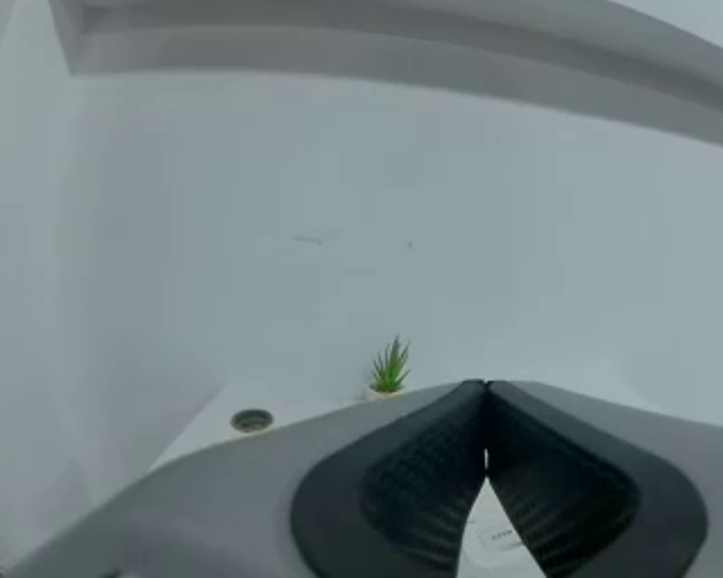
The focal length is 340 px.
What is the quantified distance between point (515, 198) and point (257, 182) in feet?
1.540

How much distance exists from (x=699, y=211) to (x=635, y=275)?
0.832 ft

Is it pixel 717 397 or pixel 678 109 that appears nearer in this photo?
pixel 678 109

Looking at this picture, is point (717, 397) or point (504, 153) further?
point (717, 397)

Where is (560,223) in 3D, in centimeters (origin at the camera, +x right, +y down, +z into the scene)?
(37.4, -11.8, 56.6)

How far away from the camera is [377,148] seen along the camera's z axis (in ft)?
1.890

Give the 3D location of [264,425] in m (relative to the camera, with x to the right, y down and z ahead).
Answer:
(-0.162, 0.218, 0.577)

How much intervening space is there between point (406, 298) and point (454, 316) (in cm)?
9.4

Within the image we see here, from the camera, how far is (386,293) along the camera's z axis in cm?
62.1

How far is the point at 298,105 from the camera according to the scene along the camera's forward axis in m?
0.576

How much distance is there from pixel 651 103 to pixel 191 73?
97.3 centimetres

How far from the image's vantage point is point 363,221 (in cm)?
60.2

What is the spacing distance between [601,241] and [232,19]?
2.835ft

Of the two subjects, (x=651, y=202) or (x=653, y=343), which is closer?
(x=651, y=202)

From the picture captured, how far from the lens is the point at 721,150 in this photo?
0.483m

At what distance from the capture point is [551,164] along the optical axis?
54.7 centimetres

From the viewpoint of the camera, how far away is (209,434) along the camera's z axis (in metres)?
0.543

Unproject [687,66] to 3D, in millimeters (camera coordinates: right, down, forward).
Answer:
(699, -487, 419)

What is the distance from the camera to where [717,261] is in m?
0.541

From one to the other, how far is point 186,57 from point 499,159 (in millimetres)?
638

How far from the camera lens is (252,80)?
0.577m
